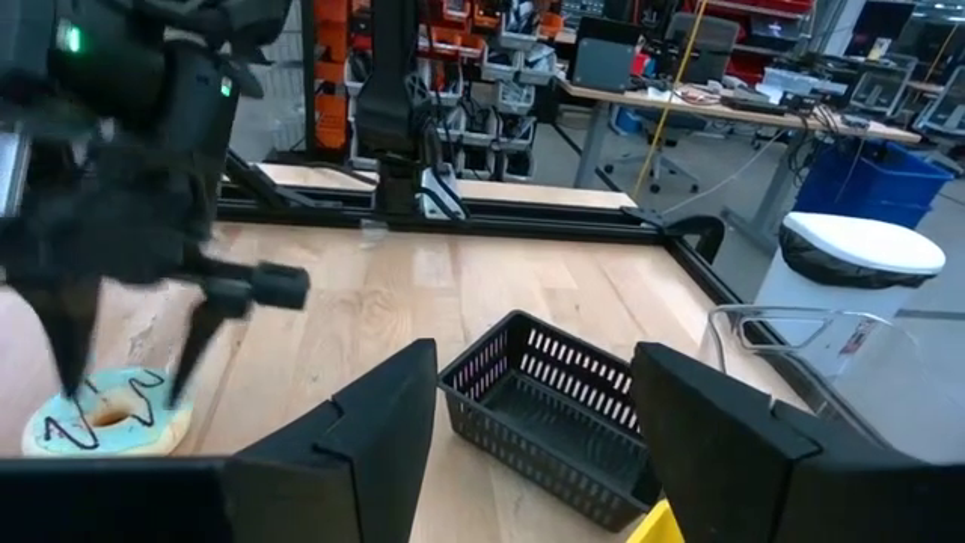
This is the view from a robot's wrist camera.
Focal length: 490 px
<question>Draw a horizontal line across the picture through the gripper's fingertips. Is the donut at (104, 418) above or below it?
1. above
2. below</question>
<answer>2</answer>
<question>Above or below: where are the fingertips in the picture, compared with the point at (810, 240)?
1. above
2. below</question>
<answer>2</answer>
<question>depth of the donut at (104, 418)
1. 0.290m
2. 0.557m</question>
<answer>1</answer>
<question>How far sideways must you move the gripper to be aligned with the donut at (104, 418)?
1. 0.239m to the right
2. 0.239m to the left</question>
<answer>2</answer>
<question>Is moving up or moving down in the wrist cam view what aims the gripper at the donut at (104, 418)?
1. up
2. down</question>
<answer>2</answer>
